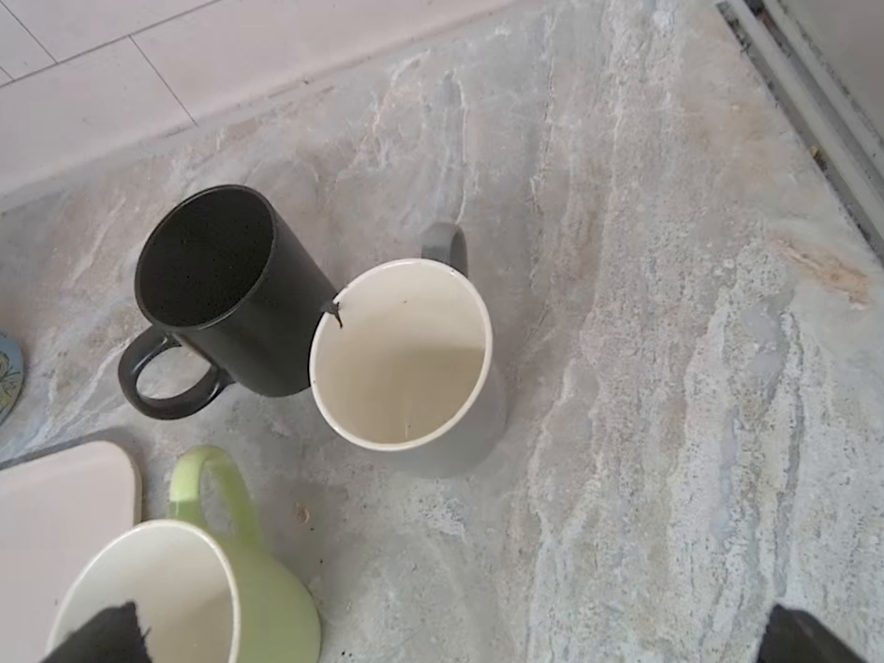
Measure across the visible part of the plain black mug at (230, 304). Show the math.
Actual size ≈ 12.4 cm
Edges: (214, 399), (251, 189)
Size in pixels = √((251 - 214)² + (399 - 189)²) = 213 px
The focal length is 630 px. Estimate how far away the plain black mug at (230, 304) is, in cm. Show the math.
Depth = focal length · actual size / size in pixels = 630 · 12.4 / 213 = 36.7 cm
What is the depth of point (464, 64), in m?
0.479
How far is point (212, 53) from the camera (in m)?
0.503
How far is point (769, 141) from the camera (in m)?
0.385
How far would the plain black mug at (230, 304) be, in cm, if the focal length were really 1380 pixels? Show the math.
Depth = focal length · actual size / size in pixels = 1380 · 12.4 / 213 = 80.3 cm
